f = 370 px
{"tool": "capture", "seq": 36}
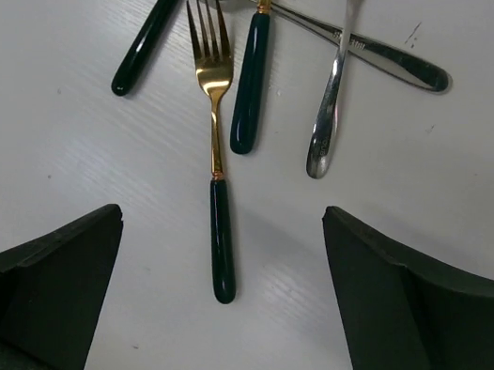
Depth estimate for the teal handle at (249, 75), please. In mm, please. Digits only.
216
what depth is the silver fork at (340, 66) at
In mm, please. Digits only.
212
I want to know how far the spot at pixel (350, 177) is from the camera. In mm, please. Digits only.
224
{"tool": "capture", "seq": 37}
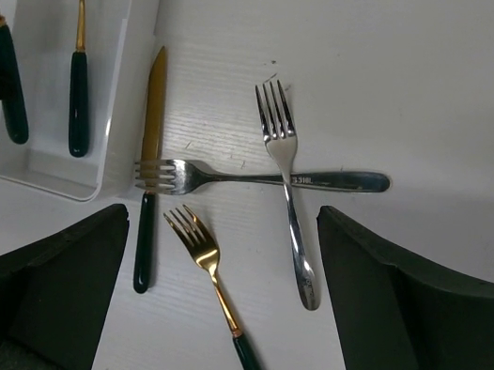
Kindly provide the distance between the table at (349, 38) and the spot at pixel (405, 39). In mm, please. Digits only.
36
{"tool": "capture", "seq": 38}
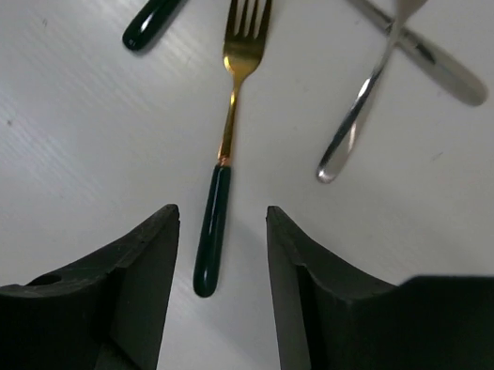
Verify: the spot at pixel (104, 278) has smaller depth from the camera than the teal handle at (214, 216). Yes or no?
yes
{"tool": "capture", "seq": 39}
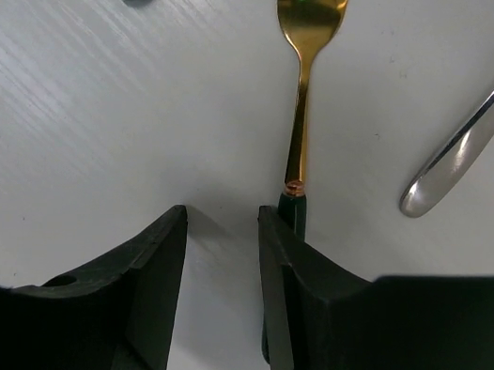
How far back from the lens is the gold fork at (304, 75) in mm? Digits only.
131
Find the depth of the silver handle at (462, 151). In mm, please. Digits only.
142
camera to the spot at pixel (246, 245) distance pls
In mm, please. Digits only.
156
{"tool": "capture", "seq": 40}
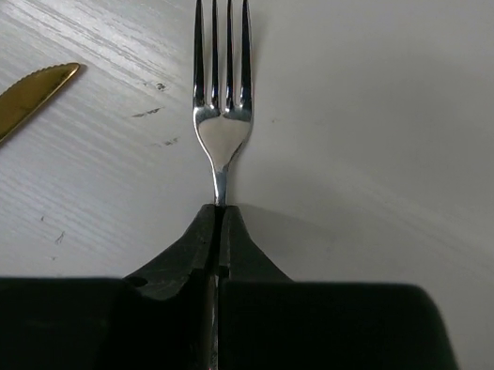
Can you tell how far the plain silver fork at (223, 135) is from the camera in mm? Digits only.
144
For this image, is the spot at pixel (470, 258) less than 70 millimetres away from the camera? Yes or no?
no
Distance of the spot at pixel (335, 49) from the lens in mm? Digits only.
137
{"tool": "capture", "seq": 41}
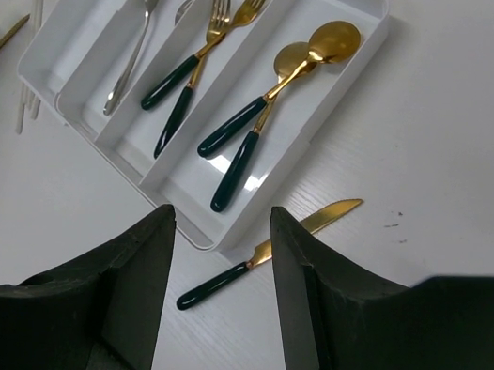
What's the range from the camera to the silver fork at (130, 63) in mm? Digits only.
417
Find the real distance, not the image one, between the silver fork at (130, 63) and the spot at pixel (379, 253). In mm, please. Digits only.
331
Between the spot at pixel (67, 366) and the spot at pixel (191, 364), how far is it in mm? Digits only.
315
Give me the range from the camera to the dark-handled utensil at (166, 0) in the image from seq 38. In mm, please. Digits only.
194
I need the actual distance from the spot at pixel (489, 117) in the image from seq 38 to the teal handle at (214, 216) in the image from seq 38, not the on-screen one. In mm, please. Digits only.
175
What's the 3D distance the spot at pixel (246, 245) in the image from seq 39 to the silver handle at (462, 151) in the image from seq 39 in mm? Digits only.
92
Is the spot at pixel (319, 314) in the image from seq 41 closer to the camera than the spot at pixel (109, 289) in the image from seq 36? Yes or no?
yes
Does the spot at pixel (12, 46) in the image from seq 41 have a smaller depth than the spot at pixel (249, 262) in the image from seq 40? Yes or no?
no
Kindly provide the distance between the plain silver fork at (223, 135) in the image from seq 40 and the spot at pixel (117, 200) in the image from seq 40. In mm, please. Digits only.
52
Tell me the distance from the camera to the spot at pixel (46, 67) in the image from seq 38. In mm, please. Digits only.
205
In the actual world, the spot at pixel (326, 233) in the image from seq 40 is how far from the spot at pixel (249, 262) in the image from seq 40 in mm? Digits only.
75
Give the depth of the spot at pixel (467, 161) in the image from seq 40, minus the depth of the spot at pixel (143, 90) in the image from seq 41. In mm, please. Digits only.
-245
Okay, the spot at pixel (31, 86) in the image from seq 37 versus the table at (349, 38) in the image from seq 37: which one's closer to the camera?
table at (349, 38) in the image from seq 37
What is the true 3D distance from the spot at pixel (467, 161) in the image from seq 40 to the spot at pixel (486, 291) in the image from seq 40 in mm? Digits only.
59
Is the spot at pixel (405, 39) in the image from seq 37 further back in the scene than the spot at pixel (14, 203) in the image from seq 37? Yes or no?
no
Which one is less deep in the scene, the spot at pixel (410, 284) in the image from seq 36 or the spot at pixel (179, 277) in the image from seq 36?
spot at pixel (410, 284) in the image from seq 36
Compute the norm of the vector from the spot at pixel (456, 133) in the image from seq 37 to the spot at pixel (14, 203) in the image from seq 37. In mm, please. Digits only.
363
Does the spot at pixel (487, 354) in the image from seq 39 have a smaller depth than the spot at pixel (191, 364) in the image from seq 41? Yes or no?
yes
